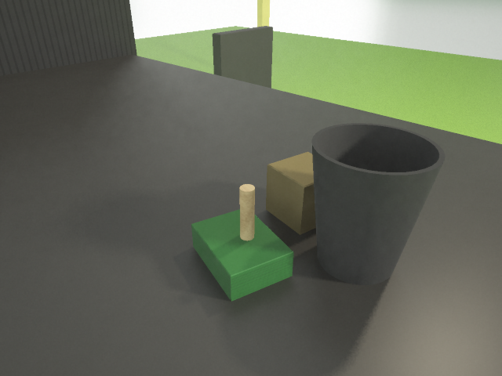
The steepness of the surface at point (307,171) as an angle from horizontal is 0 degrees.
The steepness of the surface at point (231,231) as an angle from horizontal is 0 degrees.
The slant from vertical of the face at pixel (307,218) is 0 degrees.
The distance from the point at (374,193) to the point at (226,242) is 0.102 m.
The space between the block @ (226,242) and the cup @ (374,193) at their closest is 0.021 m.
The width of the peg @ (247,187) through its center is 0.010 m.
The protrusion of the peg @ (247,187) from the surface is 0.038 m.
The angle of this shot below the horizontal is 30 degrees.
